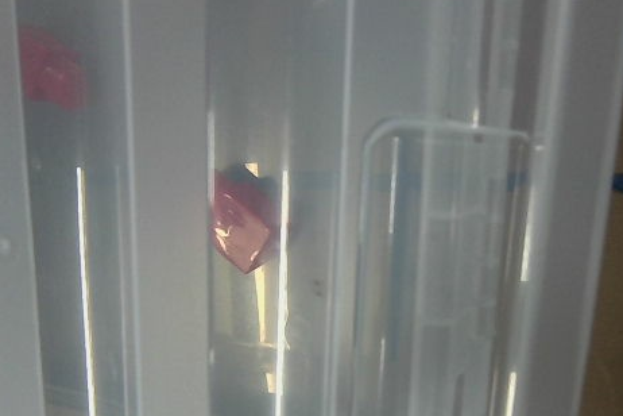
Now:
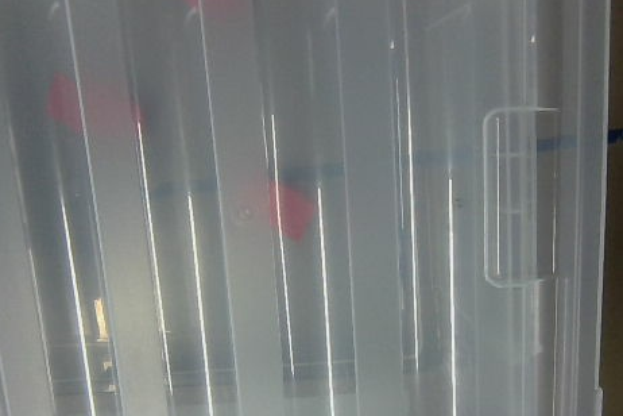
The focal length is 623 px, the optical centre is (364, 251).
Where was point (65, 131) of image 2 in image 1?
out of view
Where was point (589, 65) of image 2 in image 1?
[584, 47]
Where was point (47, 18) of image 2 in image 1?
out of view
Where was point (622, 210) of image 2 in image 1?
out of view
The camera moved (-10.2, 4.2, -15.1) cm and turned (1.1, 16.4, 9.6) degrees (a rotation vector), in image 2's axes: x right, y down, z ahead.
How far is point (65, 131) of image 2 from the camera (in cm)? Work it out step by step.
Match in image 1: out of view, so can't triangulate
Depth by eye ≈ 31.4 cm
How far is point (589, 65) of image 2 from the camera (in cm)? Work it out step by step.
Match in image 1: (584, 47)
Lens distortion: small
Corrected for the turn = (584, 47) rotated by (-1.1, -16.4, -9.6) degrees = (364, 52)
Shift in x = 364 - 589 = -225 px
Pixels from centre = 364 - 364 = 0 px
Depth = (focal length × move right - pixels from centre × move ahead) / shift = (623 × (-10.2) - 0 × (-15.1)) / (-225) = (-6354.6 - 0) / (-225) = -6354.6 / (-225) = 28.2 cm
